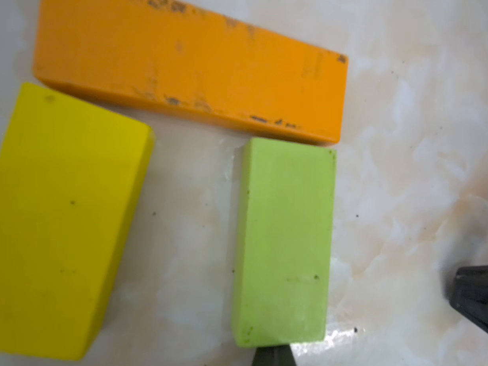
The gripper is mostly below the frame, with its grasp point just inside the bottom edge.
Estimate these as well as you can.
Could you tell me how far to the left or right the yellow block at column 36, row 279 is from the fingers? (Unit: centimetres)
5.8 to the left
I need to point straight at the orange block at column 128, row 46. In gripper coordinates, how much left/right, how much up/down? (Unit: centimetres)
3.9 to the left, then 9.0 up
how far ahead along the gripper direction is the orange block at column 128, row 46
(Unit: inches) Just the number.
0.7
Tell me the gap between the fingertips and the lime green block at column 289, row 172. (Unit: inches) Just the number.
2.4
